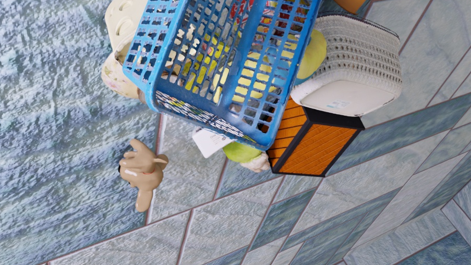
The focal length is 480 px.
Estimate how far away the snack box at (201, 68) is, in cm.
83.5
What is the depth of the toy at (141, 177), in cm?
94.3
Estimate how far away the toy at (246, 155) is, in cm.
103.2
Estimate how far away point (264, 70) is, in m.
0.767
